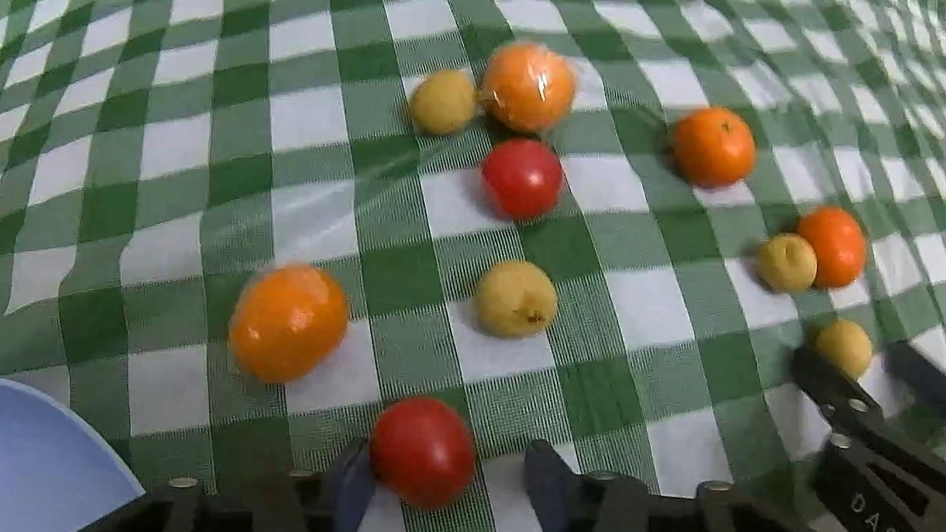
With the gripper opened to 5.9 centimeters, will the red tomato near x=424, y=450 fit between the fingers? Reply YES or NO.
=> YES
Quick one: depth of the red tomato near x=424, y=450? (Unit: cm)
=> About 14.4 centimeters
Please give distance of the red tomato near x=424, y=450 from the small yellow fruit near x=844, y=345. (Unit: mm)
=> About 175 millimeters
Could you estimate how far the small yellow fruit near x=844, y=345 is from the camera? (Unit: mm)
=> About 173 millimeters
